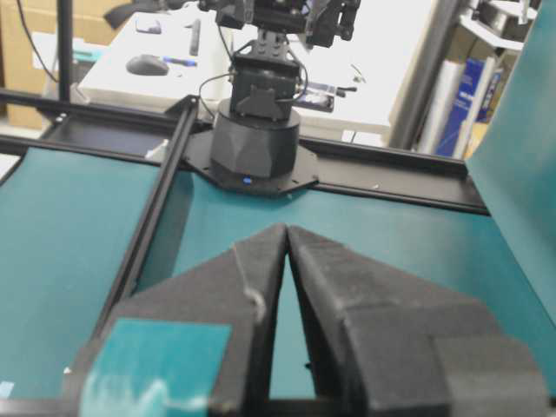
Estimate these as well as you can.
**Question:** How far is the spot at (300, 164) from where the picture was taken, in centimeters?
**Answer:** 87.6 cm

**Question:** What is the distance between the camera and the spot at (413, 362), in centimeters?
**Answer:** 7.9 cm

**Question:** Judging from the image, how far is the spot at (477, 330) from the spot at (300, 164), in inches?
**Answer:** 31.4 in

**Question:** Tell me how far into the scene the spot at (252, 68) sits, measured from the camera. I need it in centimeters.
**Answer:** 76.5 cm

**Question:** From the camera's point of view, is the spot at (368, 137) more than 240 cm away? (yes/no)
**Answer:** No

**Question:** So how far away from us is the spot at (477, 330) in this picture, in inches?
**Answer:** 3.3 in

